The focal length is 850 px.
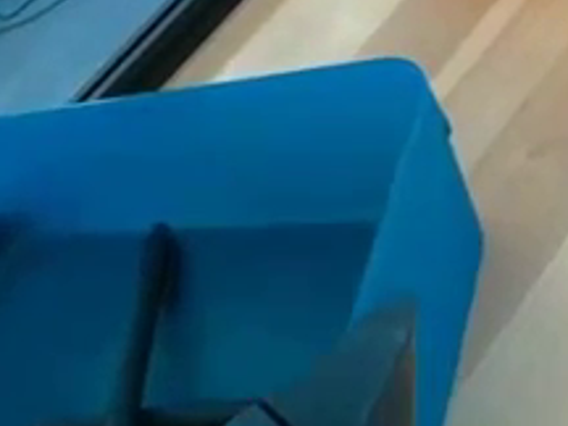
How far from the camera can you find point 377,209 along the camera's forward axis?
302 mm

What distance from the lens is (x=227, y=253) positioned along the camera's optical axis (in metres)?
0.337

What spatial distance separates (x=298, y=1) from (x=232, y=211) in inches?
5.50

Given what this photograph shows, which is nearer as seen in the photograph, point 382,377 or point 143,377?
point 382,377

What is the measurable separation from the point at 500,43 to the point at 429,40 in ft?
0.115

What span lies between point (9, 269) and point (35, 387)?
0.074 m

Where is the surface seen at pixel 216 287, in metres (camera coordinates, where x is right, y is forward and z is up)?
(-0.023, 0.329, -0.028)

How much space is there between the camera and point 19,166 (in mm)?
368

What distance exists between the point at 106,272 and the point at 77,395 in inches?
2.18

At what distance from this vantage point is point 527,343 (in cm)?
24.8

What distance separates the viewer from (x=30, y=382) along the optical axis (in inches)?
13.82

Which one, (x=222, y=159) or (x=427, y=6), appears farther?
(x=427, y=6)

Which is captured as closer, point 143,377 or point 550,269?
point 550,269

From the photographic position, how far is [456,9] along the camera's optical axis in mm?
358

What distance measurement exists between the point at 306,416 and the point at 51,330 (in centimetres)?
30.4

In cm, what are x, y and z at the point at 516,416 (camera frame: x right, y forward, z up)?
(6.6, 23.6, -5.8)

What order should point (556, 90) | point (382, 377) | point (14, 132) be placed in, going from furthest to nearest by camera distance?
point (14, 132)
point (556, 90)
point (382, 377)

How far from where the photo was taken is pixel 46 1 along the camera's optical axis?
294.9cm

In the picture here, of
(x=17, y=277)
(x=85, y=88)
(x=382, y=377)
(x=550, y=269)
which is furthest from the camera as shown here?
(x=85, y=88)

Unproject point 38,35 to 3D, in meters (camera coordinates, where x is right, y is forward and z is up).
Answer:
(-0.741, 2.812, 0.551)

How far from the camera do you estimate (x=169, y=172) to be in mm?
333

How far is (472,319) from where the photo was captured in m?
0.264

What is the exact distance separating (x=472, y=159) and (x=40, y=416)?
0.185m
